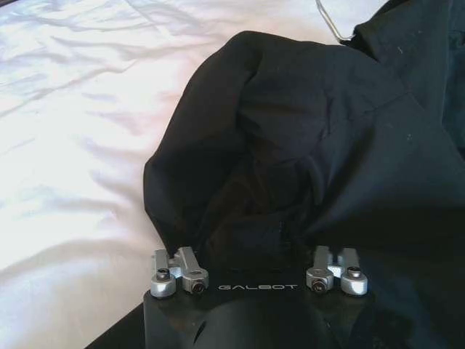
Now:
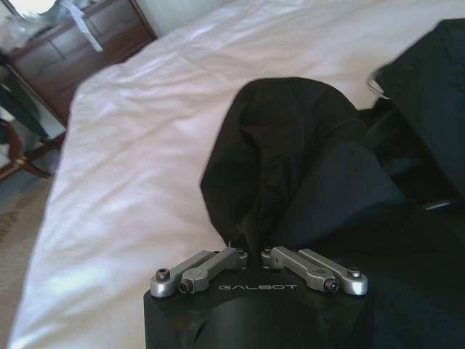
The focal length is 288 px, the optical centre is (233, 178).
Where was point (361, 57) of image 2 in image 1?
[311, 34]
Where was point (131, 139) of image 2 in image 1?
[50, 87]
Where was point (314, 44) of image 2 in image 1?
[267, 12]
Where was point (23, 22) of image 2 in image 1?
out of view
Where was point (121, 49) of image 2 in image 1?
out of view
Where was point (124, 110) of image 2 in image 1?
[47, 52]
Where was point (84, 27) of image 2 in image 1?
out of view
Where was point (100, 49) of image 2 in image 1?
out of view
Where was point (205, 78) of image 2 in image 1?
[147, 30]
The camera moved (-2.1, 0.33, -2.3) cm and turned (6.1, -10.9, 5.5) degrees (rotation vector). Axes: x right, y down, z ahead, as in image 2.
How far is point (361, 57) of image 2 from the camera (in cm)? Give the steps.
Same point in image 1: (311, 34)
Lens distortion: small
Without the rotation = (311, 34) rotated by (-6.1, 10.9, -5.5) degrees = (355, 53)
Disparity in x = 355 - 361 = -6 px, too small to triangulate
Depth ≈ 44.3 cm
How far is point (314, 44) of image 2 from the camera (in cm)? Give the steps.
Same point in image 1: (267, 12)
Lens distortion: small
Without the rotation = (267, 12) rotated by (-6.1, 10.9, -5.5) degrees = (306, 41)
Disparity in x = 306 - 314 = -8 px, too small to triangulate
Depth ≈ 52.7 cm
